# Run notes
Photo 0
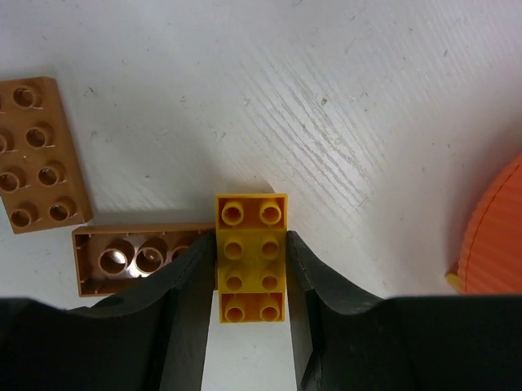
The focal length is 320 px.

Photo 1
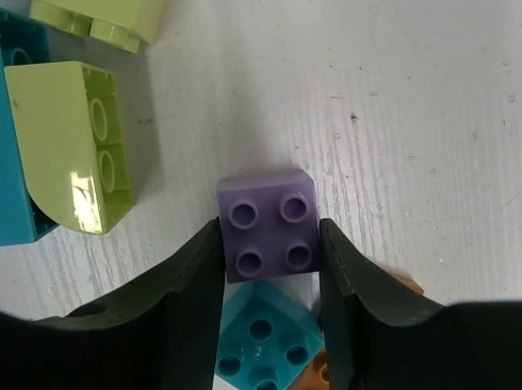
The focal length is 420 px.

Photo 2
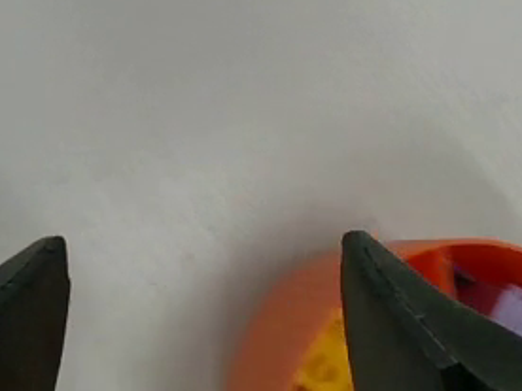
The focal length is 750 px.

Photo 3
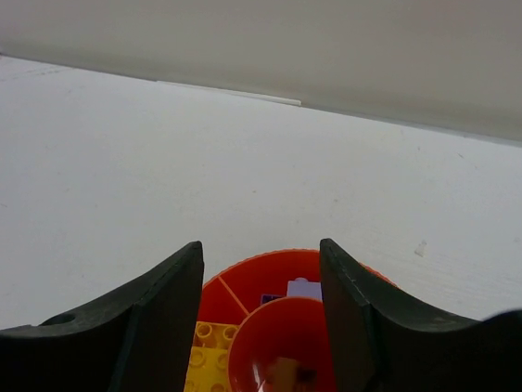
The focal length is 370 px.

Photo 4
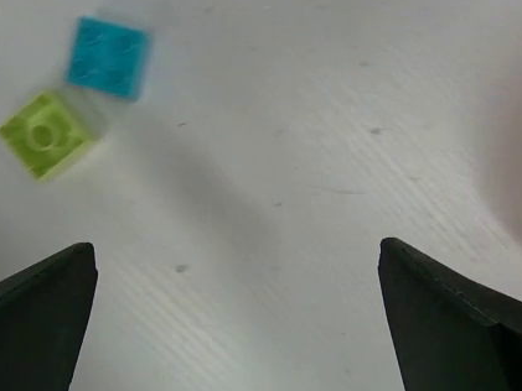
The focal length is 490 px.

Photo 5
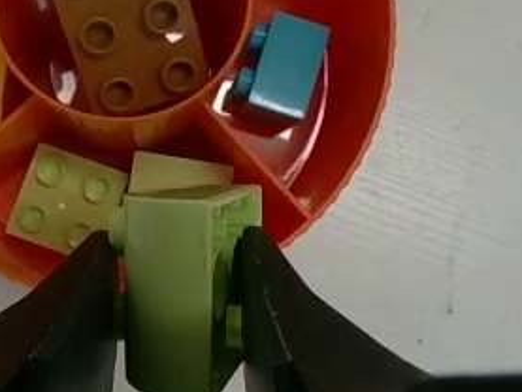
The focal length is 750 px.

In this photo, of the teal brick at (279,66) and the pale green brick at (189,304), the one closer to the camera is the pale green brick.
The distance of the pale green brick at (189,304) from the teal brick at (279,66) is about 12.0 cm.
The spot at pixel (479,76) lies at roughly 30.7 cm from the camera.
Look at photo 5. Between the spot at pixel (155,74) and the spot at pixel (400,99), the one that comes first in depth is the spot at pixel (155,74).
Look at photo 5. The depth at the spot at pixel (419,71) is 30.3 cm.
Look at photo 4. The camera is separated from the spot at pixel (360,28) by 24.6 cm.
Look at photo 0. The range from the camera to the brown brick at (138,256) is 14.9 cm.
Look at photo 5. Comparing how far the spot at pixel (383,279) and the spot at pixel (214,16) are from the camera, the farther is the spot at pixel (383,279).
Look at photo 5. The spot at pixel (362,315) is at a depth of 29.9 cm.
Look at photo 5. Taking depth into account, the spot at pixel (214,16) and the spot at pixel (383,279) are 14.7 cm apart.
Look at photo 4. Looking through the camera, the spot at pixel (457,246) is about 26.3 cm away.
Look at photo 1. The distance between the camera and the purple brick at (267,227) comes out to 13.6 cm.
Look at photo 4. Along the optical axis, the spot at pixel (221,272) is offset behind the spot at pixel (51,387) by 14.2 cm.
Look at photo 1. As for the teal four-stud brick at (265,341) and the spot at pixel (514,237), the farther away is the spot at pixel (514,237).
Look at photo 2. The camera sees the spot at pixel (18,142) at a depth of 31.3 cm.
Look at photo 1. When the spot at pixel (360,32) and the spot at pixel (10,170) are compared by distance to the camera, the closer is the spot at pixel (10,170).
